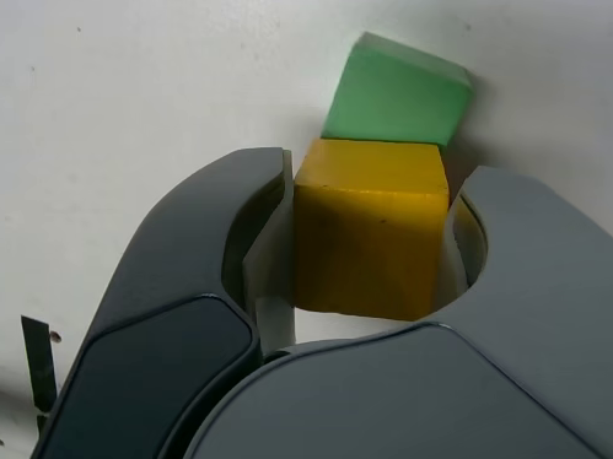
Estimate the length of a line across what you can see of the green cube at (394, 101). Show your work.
Physical size ≈ 4.0 cm
Edges: (339, 82), (459, 124)
Apparent size = √((459 - 339)² + (124 - 82)²) = 127 px
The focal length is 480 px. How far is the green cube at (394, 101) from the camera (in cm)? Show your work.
Distance = focal length · physical size / apparent size = 480 · 4.0 / 127 = 15.1 cm
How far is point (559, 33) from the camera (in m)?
0.167
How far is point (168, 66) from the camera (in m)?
0.208
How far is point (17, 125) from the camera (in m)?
0.243
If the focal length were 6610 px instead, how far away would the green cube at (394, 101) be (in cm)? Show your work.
Distance = focal length · physical size / apparent size = 6610 · 4.0 / 127 = 208.2 cm
